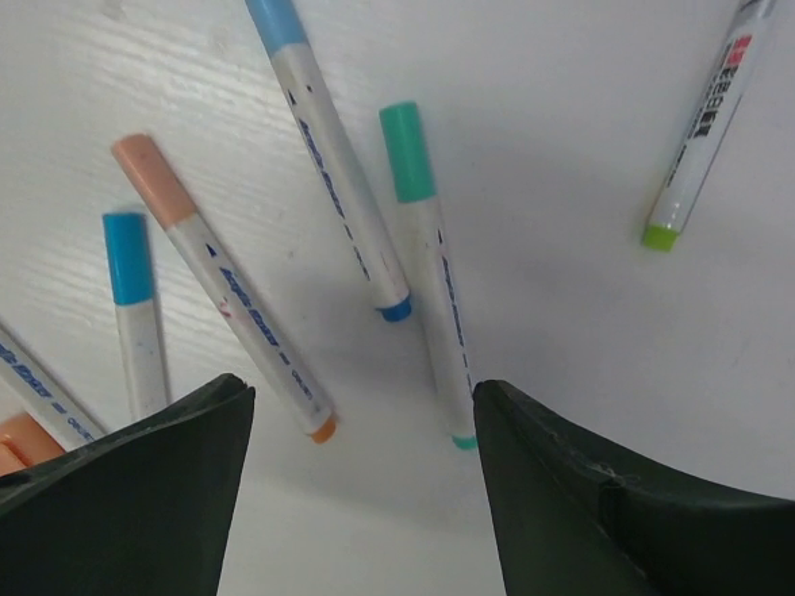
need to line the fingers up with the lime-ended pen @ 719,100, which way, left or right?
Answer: right
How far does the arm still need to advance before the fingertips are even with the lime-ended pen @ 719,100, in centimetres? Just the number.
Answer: 7.8
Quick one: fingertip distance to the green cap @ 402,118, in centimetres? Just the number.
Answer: 8.5
